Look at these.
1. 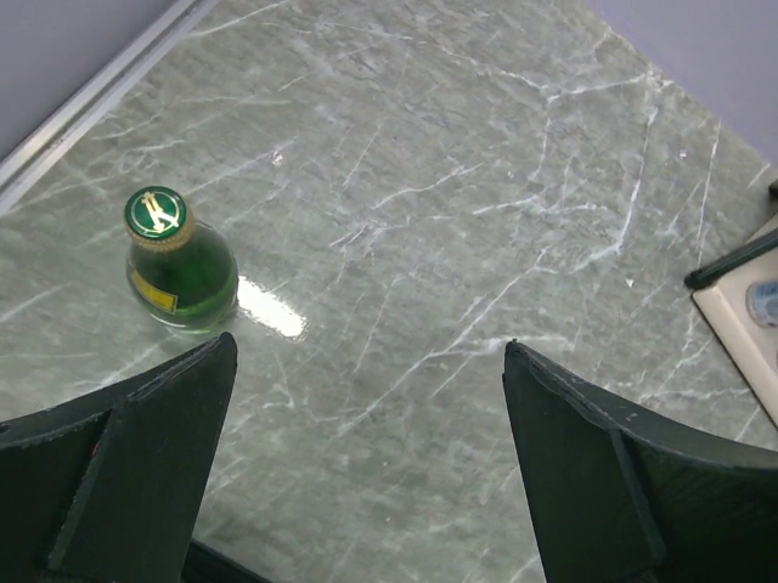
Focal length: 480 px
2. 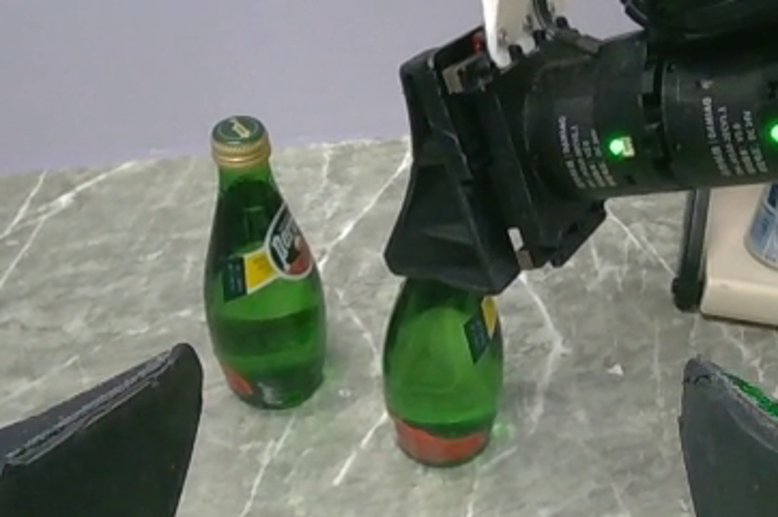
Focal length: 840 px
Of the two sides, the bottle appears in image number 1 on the left.
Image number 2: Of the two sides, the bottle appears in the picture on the left.
